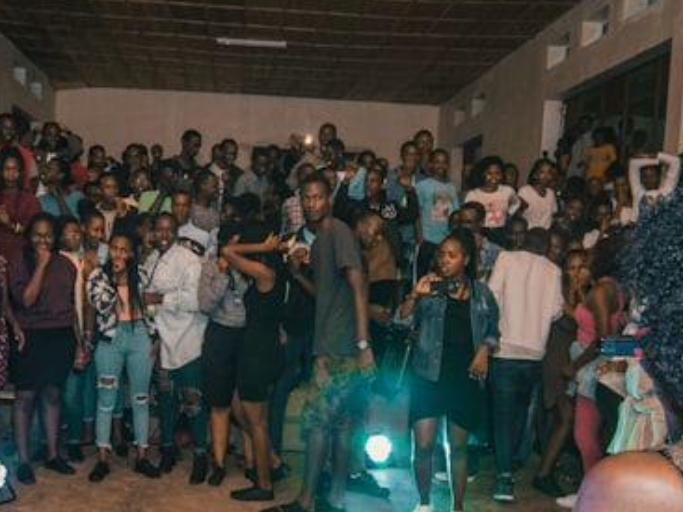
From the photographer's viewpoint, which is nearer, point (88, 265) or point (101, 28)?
point (88, 265)

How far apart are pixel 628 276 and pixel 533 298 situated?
448cm

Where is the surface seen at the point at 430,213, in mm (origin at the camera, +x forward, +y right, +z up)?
(9663, 987, 480)

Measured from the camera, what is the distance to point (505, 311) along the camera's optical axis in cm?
586

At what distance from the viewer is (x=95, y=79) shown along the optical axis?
20153mm

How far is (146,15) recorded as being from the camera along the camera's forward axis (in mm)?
14596

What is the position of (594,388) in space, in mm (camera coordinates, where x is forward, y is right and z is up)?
(5985, 1780, -967)

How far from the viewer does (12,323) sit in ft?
17.9

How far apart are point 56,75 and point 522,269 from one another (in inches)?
656

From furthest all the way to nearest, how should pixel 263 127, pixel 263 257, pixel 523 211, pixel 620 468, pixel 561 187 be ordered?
pixel 263 127 → pixel 561 187 → pixel 523 211 → pixel 263 257 → pixel 620 468

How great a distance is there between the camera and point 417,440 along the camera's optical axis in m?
5.12

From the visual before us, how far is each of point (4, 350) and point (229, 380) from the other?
5.30 ft

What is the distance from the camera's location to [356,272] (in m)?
5.11

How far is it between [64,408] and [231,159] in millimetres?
5550

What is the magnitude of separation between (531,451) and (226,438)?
320 centimetres

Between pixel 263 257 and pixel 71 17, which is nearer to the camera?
pixel 263 257

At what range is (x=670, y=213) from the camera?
141 cm

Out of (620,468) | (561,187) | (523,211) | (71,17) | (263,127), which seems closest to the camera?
(620,468)

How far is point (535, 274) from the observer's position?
19.1ft

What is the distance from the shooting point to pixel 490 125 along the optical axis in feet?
58.8

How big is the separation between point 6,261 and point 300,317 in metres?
2.15

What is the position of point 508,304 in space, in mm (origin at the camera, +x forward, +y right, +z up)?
(5851, 1147, -357)
